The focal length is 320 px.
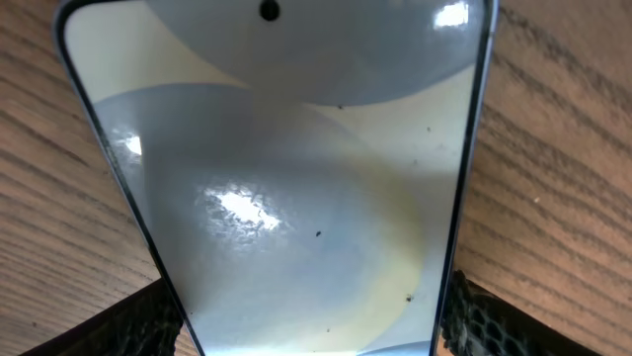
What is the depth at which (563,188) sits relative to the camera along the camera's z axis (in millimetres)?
84

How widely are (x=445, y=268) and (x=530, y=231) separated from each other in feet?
0.089

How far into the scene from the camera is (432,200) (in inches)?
3.10

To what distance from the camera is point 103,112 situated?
66 mm

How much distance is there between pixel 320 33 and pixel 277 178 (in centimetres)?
3.2

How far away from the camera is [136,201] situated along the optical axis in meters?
0.076

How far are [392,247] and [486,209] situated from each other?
28 millimetres

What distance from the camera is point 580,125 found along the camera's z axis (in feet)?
0.247

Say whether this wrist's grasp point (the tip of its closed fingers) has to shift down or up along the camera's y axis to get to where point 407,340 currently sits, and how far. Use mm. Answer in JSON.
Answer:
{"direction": "down", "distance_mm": 17}

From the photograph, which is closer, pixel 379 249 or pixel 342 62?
pixel 342 62

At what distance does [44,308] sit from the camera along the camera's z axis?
0.324ft

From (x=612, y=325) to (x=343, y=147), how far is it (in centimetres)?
12.6

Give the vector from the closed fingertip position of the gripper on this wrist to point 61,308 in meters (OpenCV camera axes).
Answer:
(-0.079, 0.007, 0.004)

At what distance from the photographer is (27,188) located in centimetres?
7.7

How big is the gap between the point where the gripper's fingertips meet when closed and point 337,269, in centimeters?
1.5

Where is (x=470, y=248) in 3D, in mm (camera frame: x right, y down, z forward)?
(45, 20, 93)

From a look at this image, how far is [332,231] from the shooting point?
0.265ft

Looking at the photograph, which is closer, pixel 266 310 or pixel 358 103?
pixel 358 103

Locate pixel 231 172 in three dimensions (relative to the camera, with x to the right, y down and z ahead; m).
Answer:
(-0.019, -0.001, 0.072)

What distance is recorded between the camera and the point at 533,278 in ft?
0.331

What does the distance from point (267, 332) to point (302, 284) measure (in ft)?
0.075

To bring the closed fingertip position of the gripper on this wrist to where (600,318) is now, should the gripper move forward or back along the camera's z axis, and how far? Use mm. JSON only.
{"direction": "forward", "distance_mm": 18}

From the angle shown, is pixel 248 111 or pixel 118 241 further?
pixel 118 241

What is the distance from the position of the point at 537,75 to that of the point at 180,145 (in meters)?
0.079

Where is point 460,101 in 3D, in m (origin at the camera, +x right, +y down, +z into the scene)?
(0.031, -0.016, 0.068)
